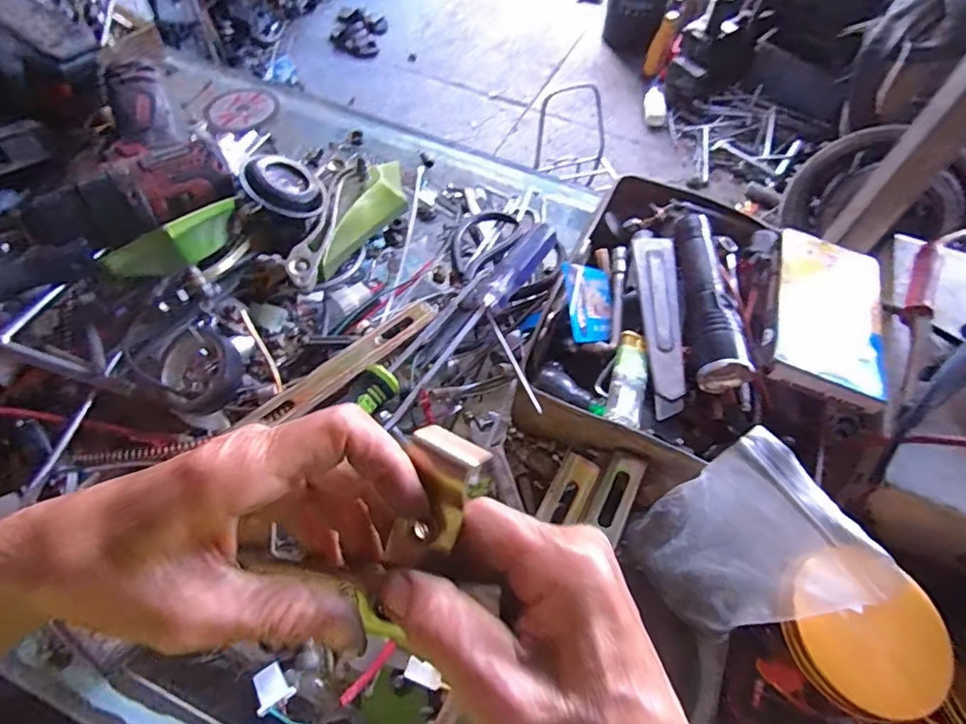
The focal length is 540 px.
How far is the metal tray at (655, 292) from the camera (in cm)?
40.4
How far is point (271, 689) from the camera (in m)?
0.301
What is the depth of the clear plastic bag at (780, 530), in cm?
29.8
